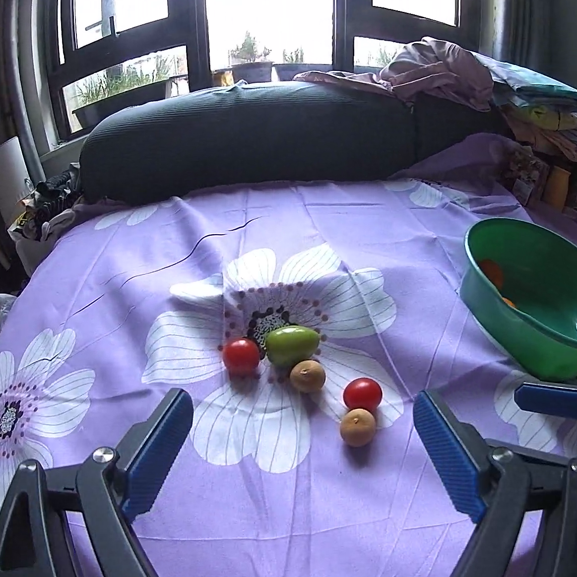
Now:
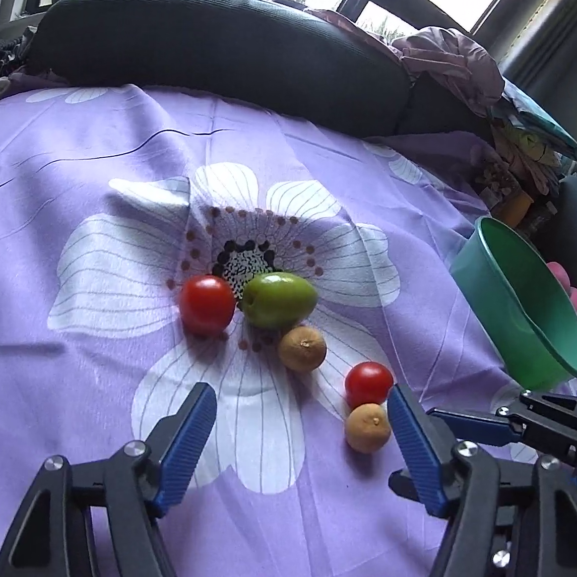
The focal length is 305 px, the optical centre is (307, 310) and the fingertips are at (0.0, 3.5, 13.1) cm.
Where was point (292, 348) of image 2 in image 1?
[295, 376]
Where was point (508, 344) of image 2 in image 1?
[511, 337]
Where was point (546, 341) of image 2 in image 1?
[542, 327]
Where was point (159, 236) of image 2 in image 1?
[207, 318]
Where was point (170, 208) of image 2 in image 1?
[211, 298]
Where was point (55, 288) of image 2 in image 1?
[145, 361]
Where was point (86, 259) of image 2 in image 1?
[161, 341]
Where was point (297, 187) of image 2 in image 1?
[308, 255]
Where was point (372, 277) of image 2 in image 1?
[367, 312]
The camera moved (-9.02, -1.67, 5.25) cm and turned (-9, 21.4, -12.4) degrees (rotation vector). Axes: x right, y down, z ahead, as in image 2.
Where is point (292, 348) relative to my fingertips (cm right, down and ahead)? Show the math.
In image 1: (295, 376)
Lens distortion: small
With the camera's turn undone = (295, 376) rotated by (9, -21.4, 12.4) degrees = (165, 313)
Shift in x = 165 - 292 = -127 px
Pixels from centre = 165 - 307 = -142 px
Depth = (focal length · move right - pixels from centre · move ahead) / shift = (305 · (-9.02) - (-142) · 5.25) / (-127) = (-2751.1 - (-745.5)) / (-127) = -2005.6 / (-127) = 15.8 cm
Right of the camera = (x - centre x) · depth / focal length = (292 - 307) · 15.8 / 305 = -0.8 cm
Down from the camera = (y - centre y) · depth / focal length = (348 - 310) · 15.8 / 305 = 2.0 cm
Offset = (right, down, depth) - fingertips = (-0.8, 2.0, 15.8) - (0.0, 3.5, 13.1) = (-0.8, -1.5, 2.7) cm
Between the fingers? no
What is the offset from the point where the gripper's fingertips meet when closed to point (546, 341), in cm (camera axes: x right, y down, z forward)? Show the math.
In image 1: (542, 327)
Lens distortion: too large to triangulate
Estimated depth ≈ 17.8 cm
Right of the camera ≈ 18.2 cm
Down from the camera ≈ 2.3 cm
Offset = (right, down, depth) - fingertips = (18.2, 2.3, 17.8) - (0.0, 3.5, 13.1) = (18.2, -1.2, 4.7) cm
Between the fingers? no
